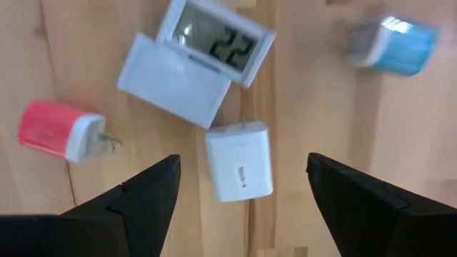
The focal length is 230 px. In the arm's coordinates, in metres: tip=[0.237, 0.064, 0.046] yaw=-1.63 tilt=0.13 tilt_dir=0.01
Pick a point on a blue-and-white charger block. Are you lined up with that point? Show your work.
Blue-and-white charger block: pixel (393, 43)
Where the gripper would land: (244, 144)
Offset right in the picture ≈ 0.082 m
Offset up in the picture ≈ 0.059 m
Picture right, in the arm's axes = (cos(yaw), sin(yaw)) = (cos(-1.63), sin(-1.63)) = (-0.059, -0.998)
Picture up, in the arm's axes = (-sin(yaw), cos(yaw)) = (0.998, -0.059)
Move = offset right · picture right + offset up · picture up = 0.082 · (-0.059, -0.998) + 0.059 · (0.998, -0.059) = (0.054, -0.085) m
Goal = tip + move = (0.237, 0.064) + (0.054, -0.085) = (0.291, -0.021) m
Length of the move = √(0.054² + (-0.085)²) = 0.101 m
Lined up (within 0.02 m)? 0.101 ≥ 0.02, so no
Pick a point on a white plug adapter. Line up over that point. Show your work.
White plug adapter: pixel (237, 142)
Where the gripper would land: (244, 144)
Offset right in the picture ≈ -0.005 m
Offset up in the picture ≈ 0.001 m
Picture right, in the arm's axes = (cos(yaw), sin(yaw)) = (cos(-1.63), sin(-1.63)) = (-0.059, -0.998)
Picture up, in the arm's axes = (-sin(yaw), cos(yaw)) = (0.998, -0.059)
Move = offset right · picture right + offset up · picture up = -0.005 · (-0.059, -0.998) + 0.001 · (0.998, -0.059) = (0.001, 0.005) m
Goal = tip + move = (0.237, 0.064) + (0.001, 0.005) = (0.238, 0.069) m
Length of the move = √(0.001² + 0.005²) = 0.005 m
Already lined up (within 0.02 m)? 0.005 < 0.02, so yes
